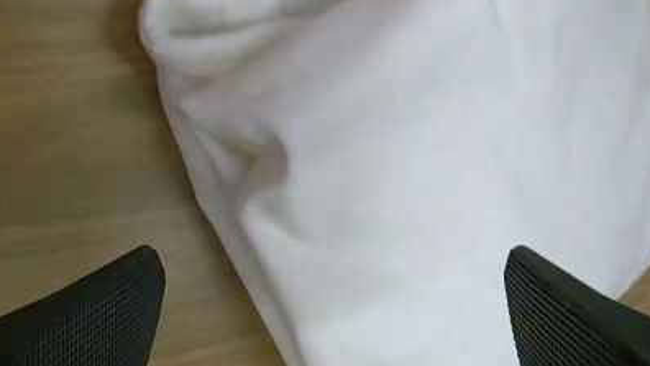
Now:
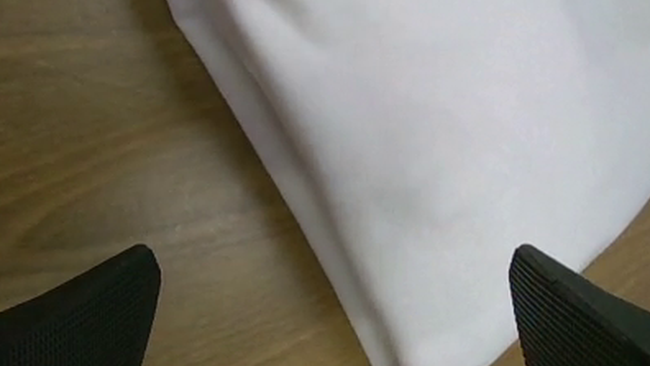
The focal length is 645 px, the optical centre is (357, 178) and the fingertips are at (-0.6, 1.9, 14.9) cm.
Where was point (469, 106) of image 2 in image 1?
[424, 278]
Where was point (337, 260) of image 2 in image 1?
out of view
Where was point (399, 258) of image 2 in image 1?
out of view
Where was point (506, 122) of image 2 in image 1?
[454, 287]
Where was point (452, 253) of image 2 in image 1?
out of view
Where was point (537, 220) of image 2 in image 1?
[473, 360]
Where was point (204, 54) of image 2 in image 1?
[218, 230]
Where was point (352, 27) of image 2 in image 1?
[334, 233]
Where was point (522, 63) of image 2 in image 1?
[473, 241]
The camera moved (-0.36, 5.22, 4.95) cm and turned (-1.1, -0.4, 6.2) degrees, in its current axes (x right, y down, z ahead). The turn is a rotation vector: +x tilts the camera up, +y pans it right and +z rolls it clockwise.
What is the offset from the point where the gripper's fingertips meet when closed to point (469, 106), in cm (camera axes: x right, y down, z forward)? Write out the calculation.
Match in image 1: (424, 278)
Lens distortion: small
Corrected for the turn = (424, 278) rotated by (1.1, 0.4, -6.2) degrees = (438, 257)
Parallax in y = 257 - 106 = 151 px
Pixels from centre = 257 - 178 = 79 px
Depth = (focal length * move down - pixels from centre * move ahead) / parallax = (645 * 5.22 - 79 * 4.95) / 151 = (3366.9 - 391.05) / 151 = 2975.85 / 151 = 19.7 cm
Right of the camera = (x - centre x) * depth / focal length = (469 - 357) * 19.7 / 645 = 3.4 cm
Down from the camera = (y - centre y) * depth / focal length = (106 - 178) * 19.7 / 645 = -2.2 cm
Offset = (right, down, depth) - fingertips = (3.4, -2.2, 19.7) - (-0.6, 1.9, 14.9) = (4.0, -4.1, 4.8) cm
Between the fingers? no
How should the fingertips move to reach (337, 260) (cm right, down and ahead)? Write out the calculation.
Match in image 1: out of view, so can't triangulate
Depth: about 21.7 cm
Right of the camera = (x - centre x) * depth / focal length = (337 - 357) * 21.7 / 645 = -0.7 cm
Down from the camera = (y - centre y) * depth / focal length = (260 - 178) * 21.7 / 645 = 2.8 cm
Offset = (right, down, depth) - fingertips = (-0.7, 2.8, 21.7) - (-0.6, 1.9, 14.9) = (-0.1, 0.9, 6.8) cm
Between the fingers? no
